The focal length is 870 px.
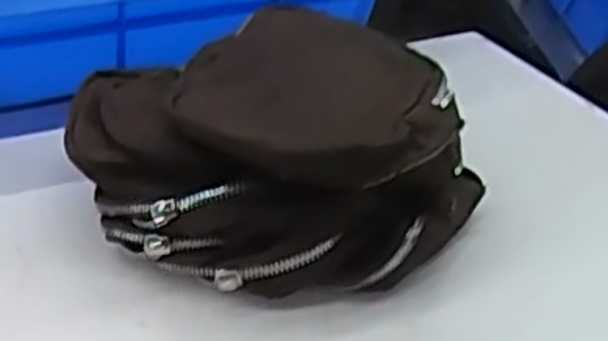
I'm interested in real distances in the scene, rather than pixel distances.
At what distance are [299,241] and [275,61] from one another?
0.093 m

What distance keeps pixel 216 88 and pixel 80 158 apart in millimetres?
75

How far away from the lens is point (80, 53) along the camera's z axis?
0.567m

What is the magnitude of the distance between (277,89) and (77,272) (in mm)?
133

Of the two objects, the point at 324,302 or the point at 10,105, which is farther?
the point at 10,105

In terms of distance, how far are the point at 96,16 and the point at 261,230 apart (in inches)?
8.84

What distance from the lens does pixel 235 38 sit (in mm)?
463

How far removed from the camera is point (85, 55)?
568 mm

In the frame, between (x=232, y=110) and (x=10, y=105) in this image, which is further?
(x=10, y=105)

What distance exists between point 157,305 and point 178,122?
0.284ft

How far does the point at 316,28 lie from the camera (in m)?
0.468

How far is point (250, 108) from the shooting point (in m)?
0.408

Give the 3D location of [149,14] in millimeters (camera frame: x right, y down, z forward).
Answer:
(-101, -102, 565)

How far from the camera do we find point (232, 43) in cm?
46.2

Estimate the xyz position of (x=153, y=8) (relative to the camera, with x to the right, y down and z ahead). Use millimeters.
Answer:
(-98, -105, 563)

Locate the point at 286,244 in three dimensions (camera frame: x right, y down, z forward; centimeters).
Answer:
(-0.8, 3.4, 39.7)

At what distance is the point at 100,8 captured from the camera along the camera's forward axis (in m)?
0.543

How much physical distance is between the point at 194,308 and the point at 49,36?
0.762 ft

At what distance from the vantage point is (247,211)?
0.400 meters

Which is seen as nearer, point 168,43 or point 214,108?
point 214,108

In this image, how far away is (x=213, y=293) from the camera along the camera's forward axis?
1.334 feet
